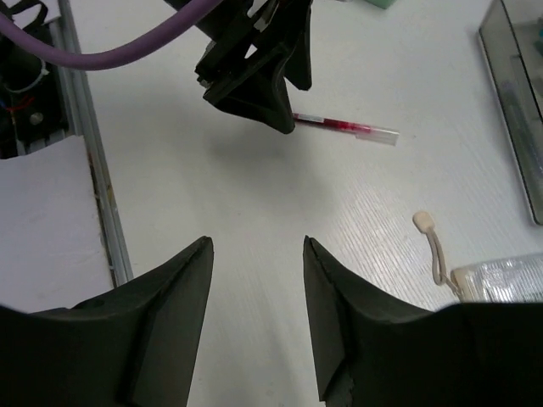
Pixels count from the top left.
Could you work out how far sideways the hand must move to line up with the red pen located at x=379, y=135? Right 12 cm.
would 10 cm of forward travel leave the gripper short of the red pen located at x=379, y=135 Yep.
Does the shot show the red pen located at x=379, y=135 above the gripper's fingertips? Yep.
